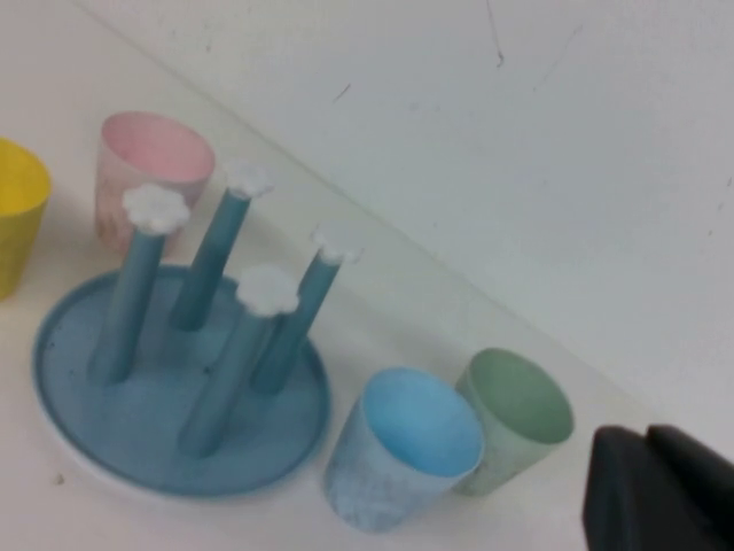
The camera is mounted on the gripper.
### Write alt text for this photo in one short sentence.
Pastel and yellow cups around a blue pegged stand on a white surface.

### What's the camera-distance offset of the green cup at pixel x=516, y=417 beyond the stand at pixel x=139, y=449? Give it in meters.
0.091

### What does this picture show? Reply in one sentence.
A round blue stand with four upright pegs topped by white caps sits on a pale surface, with yellow, pink, light blue and green cups around it and a dark object at the lower right edge.

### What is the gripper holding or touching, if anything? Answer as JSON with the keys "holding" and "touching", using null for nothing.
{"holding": null, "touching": null}

